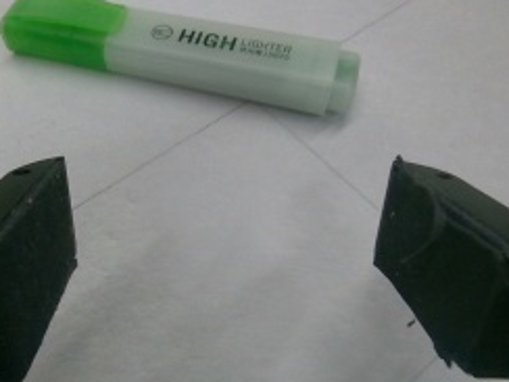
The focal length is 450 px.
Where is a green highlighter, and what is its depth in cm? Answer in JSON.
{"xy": [278, 69], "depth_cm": 13.9}
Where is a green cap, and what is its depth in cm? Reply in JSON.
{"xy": [59, 24], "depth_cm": 15.0}
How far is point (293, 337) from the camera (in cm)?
11.5
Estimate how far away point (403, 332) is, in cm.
11.6
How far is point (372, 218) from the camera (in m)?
0.13
